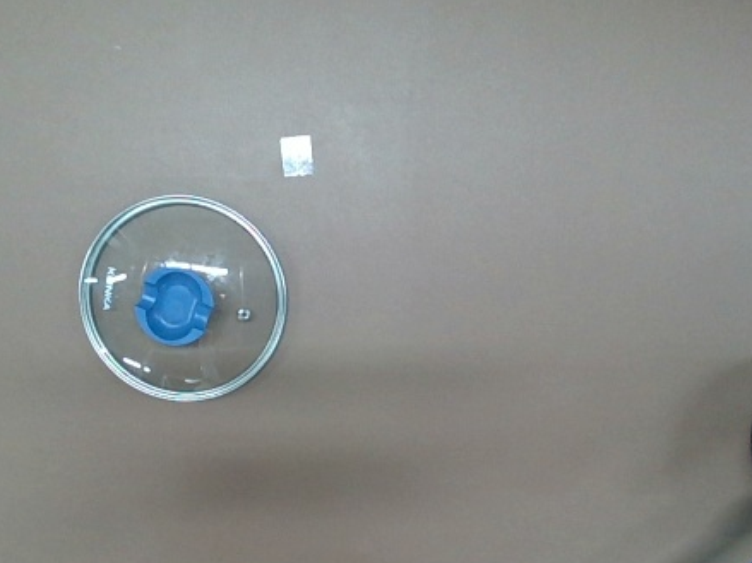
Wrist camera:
Would the NumPy slice img[:, :img.shape[1] // 2] include the lid? yes
If arms enter from the left and right edges of the photo and the nearer arm always does the grasp, should the right arm take the lid? no
